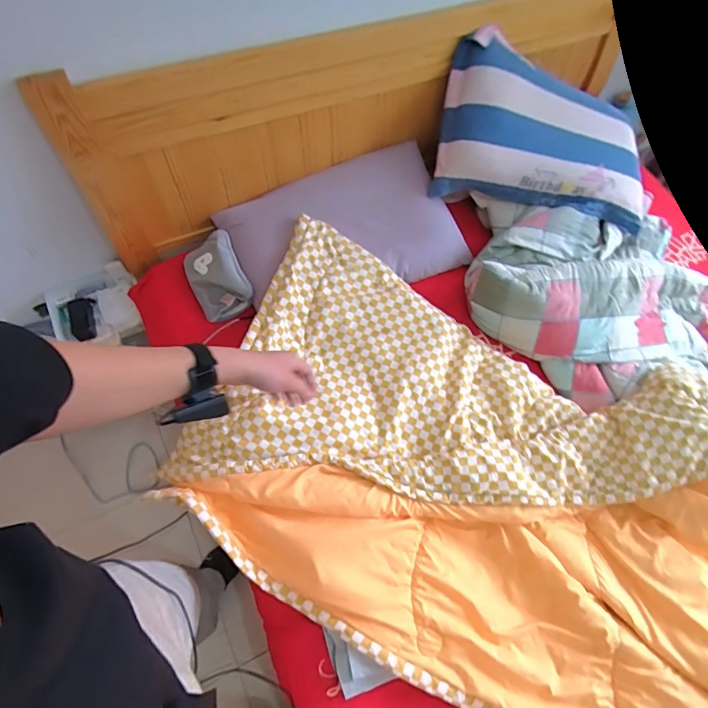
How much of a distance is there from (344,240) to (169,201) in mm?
490

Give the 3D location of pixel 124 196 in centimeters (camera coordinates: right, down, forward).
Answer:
(-57.8, -39.5, 108.0)

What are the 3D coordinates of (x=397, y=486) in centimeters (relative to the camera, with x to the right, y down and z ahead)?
(10.5, 31.7, 103.1)

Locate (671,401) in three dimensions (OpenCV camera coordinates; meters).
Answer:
(0.791, 0.117, 1.070)

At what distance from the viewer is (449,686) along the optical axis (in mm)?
892

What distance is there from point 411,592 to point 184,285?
0.976 meters

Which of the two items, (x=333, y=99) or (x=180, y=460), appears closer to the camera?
(x=180, y=460)

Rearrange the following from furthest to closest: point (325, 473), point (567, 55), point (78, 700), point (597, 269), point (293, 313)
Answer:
point (567, 55) → point (597, 269) → point (293, 313) → point (325, 473) → point (78, 700)

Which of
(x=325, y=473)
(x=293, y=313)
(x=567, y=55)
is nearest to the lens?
(x=325, y=473)

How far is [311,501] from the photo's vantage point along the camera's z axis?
0.983 meters

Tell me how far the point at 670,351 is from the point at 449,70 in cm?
114.3

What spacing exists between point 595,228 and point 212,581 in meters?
1.675

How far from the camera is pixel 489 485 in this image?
102.4 centimetres

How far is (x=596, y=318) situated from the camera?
1.244 metres

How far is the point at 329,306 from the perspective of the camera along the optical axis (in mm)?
1178

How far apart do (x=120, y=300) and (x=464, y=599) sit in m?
1.285

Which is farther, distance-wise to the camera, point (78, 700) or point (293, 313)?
point (293, 313)

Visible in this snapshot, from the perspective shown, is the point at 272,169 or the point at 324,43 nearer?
the point at 324,43

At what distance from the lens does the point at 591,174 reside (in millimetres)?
1409

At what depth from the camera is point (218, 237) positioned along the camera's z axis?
121.7 centimetres

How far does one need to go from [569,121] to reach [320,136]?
888 mm

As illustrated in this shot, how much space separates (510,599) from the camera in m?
0.998

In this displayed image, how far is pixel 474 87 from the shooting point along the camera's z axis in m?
1.432
